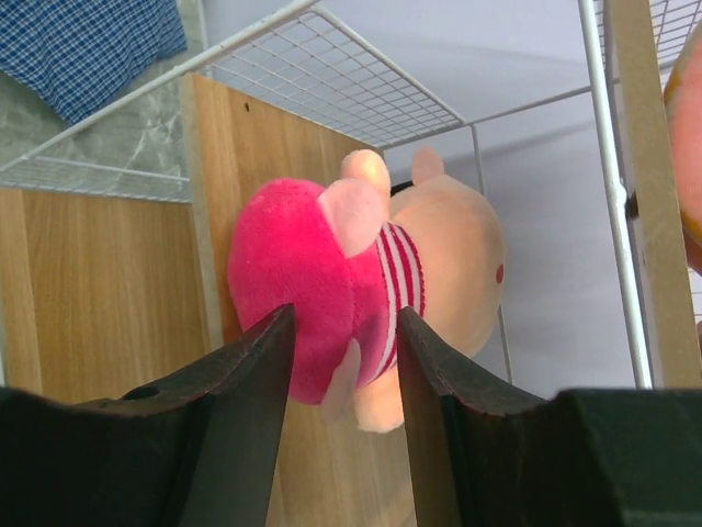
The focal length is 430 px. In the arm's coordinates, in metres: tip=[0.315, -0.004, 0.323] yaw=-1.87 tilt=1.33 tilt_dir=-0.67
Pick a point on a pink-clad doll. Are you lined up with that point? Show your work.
Pink-clad doll: pixel (349, 253)
Where the gripper would land if lowered straight down: (308, 318)
Offset right in the picture ≈ 0.005 m
Offset up in the picture ≈ 0.024 m
Picture right, in the arm's axes = (cos(yaw), sin(yaw)) = (cos(-1.87), sin(-1.87)) = (-0.295, -0.956)
Picture up, in the arm's axes = (-sin(yaw), cos(yaw)) = (0.956, -0.295)
Move = offset right × picture right + offset up × picture up = 0.005 × (-0.295, -0.956) + 0.024 × (0.956, -0.295) = (0.021, -0.012) m
Goal = tip + move = (0.315, -0.004) + (0.021, -0.012) = (0.336, -0.016) m
Distance to move = √(0.021² + (-0.012)²) = 0.024 m
Lined up (within 0.02 m)? 0.024 ≥ 0.02, so no
